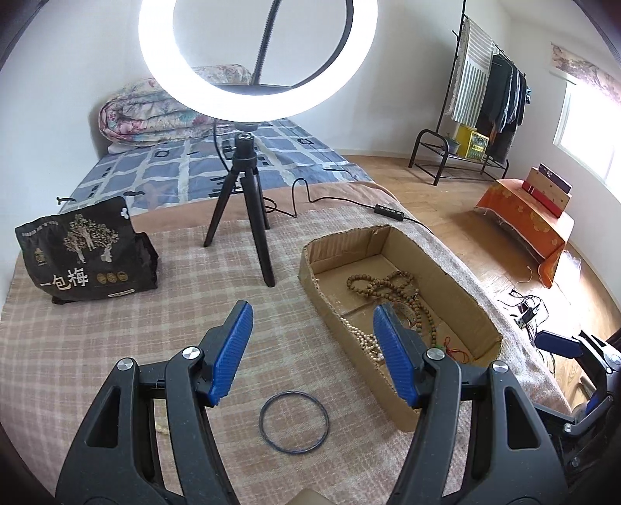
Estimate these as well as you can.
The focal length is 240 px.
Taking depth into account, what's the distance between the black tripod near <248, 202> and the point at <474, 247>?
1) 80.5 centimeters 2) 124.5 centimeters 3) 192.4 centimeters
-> 2)
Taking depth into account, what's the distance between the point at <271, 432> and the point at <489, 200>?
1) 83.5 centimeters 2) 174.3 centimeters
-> 2)
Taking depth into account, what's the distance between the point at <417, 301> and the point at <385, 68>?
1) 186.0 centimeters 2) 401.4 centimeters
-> 1)
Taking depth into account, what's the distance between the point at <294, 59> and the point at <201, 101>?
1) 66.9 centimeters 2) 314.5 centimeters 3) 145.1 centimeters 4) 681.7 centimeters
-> 3)
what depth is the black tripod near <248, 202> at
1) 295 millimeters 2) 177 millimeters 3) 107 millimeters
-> 1)
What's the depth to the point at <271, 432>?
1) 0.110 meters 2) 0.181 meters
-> 2)
